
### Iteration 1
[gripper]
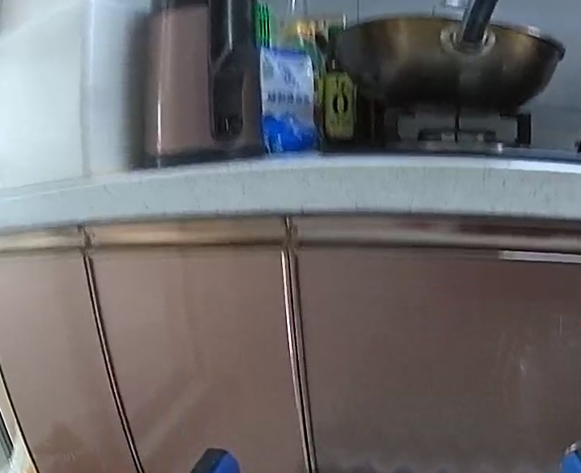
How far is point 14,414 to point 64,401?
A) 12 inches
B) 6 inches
B) 6 inches
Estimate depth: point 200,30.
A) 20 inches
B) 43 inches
A) 20 inches
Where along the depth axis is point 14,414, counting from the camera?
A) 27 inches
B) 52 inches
A) 27 inches
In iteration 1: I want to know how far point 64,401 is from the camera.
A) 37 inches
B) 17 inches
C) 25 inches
C) 25 inches

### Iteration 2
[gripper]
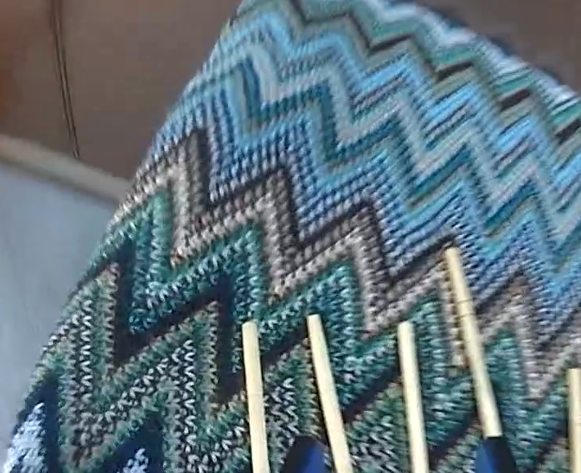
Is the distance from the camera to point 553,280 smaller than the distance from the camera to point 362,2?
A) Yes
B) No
A) Yes
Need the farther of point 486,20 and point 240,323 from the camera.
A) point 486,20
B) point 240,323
A) point 486,20

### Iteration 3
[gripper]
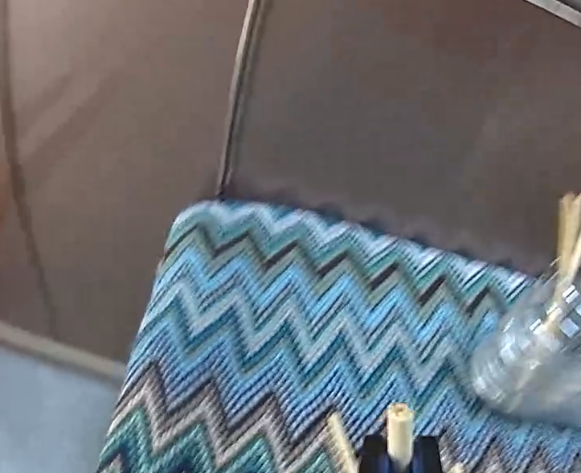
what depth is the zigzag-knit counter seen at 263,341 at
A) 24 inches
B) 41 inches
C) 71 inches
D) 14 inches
D) 14 inches
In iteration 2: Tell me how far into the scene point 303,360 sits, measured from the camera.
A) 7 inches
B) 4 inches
A) 7 inches
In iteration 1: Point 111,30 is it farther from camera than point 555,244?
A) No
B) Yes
B) Yes

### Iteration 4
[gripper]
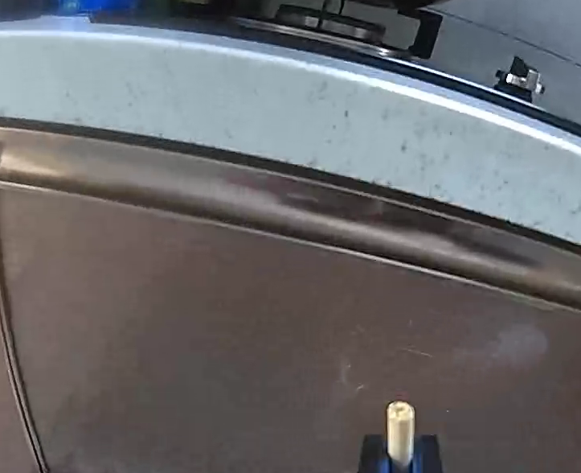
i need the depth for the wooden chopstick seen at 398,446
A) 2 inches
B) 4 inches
B) 4 inches
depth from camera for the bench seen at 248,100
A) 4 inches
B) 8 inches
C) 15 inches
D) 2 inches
B) 8 inches

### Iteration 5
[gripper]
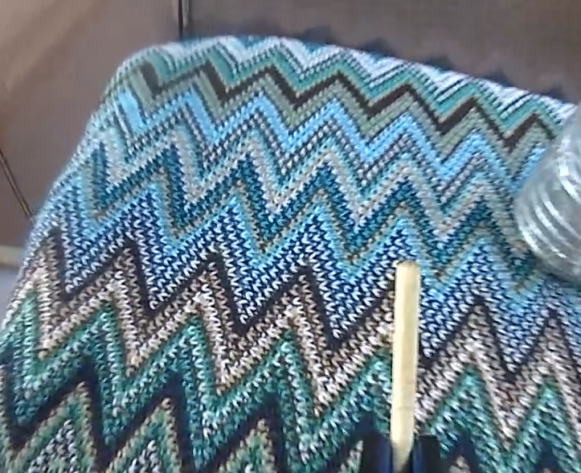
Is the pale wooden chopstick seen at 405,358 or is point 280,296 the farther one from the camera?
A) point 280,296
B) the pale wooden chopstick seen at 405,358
A) point 280,296
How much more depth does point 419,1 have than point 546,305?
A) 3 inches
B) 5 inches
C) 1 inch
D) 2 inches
A) 3 inches
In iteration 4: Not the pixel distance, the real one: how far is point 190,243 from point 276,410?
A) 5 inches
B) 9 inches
A) 5 inches
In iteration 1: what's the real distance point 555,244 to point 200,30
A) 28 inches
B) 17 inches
B) 17 inches

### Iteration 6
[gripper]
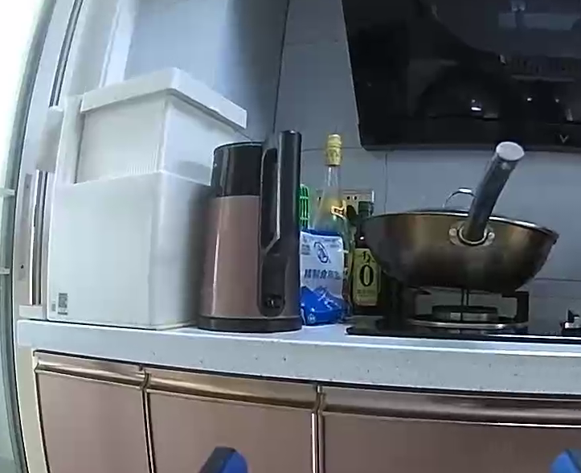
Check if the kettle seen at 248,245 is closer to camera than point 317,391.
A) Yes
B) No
B) No
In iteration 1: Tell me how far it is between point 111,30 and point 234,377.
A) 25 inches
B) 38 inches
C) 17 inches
C) 17 inches
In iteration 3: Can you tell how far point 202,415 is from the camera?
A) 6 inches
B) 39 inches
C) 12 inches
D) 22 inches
C) 12 inches
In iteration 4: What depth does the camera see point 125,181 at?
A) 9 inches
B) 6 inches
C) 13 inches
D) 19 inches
A) 9 inches
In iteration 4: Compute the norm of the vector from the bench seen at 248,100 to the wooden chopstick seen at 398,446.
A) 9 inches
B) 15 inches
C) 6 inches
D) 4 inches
C) 6 inches
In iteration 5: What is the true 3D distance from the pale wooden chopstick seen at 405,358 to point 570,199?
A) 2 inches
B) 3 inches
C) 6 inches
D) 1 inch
C) 6 inches
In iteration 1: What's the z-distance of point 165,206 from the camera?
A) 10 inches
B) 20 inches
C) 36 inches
B) 20 inches
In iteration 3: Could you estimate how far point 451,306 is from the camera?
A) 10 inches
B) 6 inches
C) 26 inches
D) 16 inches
D) 16 inches
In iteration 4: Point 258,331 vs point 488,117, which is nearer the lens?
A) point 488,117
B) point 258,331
A) point 488,117
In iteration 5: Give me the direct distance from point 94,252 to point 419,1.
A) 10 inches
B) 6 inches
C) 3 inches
A) 10 inches
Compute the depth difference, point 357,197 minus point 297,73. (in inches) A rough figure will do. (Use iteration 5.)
-2 inches
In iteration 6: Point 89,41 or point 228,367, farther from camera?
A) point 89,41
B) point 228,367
A) point 89,41
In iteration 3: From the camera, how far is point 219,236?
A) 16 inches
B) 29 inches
A) 16 inches
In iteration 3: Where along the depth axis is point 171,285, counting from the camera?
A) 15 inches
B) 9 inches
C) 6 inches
A) 15 inches
